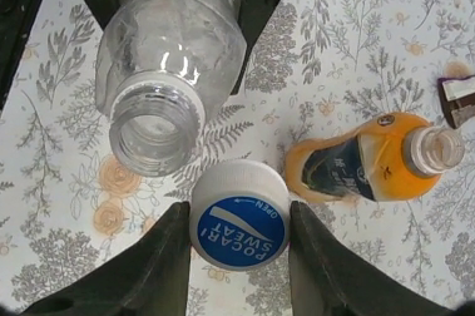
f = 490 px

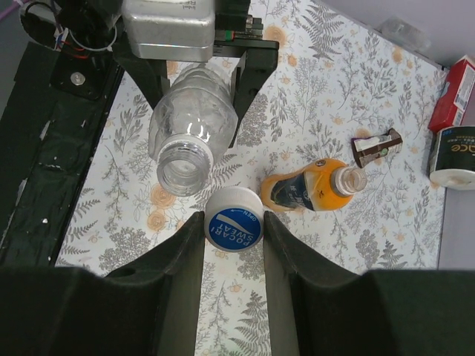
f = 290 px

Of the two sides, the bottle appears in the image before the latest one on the right.
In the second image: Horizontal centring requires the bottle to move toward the left.
